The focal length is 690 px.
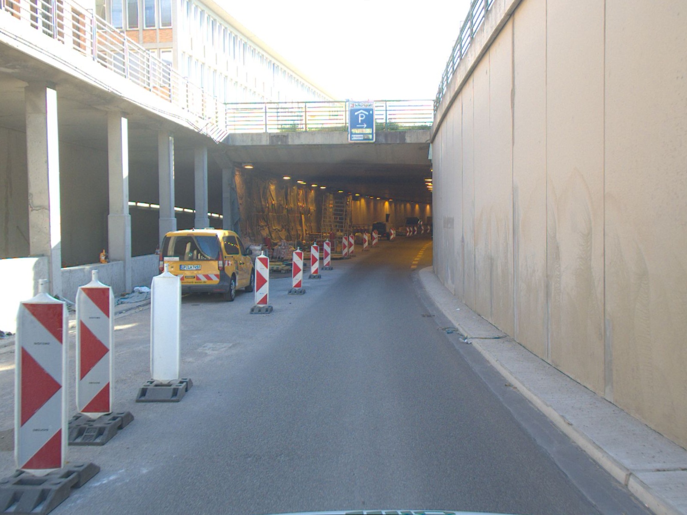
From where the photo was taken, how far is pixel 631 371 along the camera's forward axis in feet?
19.8

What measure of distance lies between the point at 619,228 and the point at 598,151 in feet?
3.01

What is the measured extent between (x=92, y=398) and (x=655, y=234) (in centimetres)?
459

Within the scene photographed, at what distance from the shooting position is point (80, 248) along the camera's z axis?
2685cm

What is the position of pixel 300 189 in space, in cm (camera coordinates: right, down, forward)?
(-297, -449, 4782)

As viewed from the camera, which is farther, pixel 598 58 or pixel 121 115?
pixel 121 115

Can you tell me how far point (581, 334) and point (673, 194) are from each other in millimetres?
2545

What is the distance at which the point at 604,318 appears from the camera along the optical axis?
22.1ft

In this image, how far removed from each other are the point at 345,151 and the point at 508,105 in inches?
739

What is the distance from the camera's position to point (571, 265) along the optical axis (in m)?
7.72

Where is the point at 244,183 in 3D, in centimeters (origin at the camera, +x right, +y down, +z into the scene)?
(-468, -333, 3299)

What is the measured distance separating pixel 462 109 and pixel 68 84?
29.1ft

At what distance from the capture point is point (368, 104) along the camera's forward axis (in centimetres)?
2801

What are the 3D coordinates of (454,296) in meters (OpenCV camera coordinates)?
(2.91, 0.97, 18.10)

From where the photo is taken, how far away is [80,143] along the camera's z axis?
87.1 ft

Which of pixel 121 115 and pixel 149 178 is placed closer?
pixel 121 115

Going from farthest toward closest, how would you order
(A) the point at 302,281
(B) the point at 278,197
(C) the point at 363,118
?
(B) the point at 278,197 → (C) the point at 363,118 → (A) the point at 302,281

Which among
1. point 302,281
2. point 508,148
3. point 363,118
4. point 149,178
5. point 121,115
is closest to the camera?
point 508,148

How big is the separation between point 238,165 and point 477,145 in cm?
1859

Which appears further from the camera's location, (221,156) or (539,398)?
(221,156)

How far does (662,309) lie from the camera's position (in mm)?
5440

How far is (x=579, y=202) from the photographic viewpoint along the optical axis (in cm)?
735

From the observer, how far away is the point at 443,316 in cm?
1455
